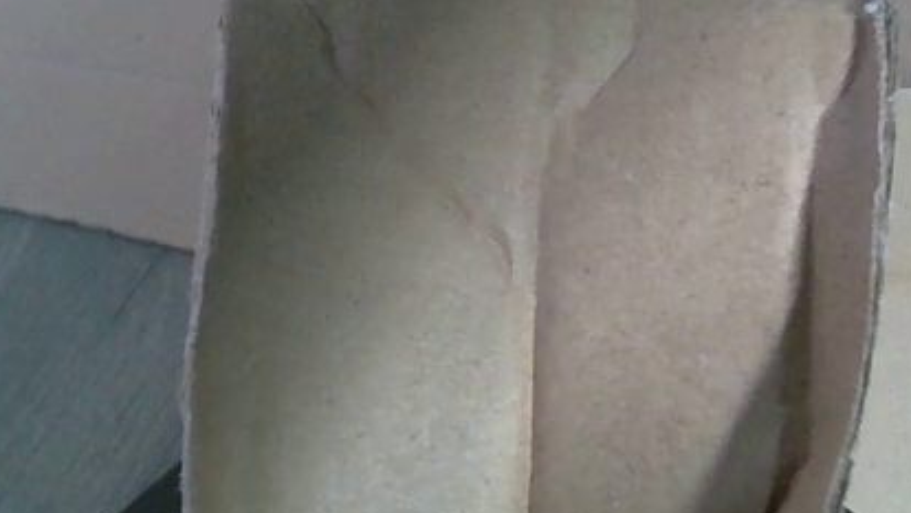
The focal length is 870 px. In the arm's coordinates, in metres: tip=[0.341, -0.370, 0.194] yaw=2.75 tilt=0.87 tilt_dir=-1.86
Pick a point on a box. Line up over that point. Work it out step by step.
Box: pixel (542, 247)
Where the gripper would land: (480, 460)
Offset right in the image ≈ 0.009 m
Offset up in the image ≈ 0.012 m
Image right, in the arm's axes = (cos(yaw), sin(yaw)) = (cos(2.75), sin(2.75)) = (-0.924, 0.382)
Image up, in the arm's axes = (-sin(yaw), cos(yaw)) = (-0.382, -0.924)
Move = offset right * image right + offset up * image up = 0.009 * (-0.924, 0.382) + 0.012 * (-0.382, -0.924) = (-0.013, -0.008) m
Target = tip + move = (0.341, -0.370) + (-0.013, -0.008) = (0.328, -0.378) m
Length of the move = sqrt((-0.013)^2 + (-0.008)^2) = 0.015 m
Lined up to begin with (within 0.02 m)? 0.015 < 0.02, so yes
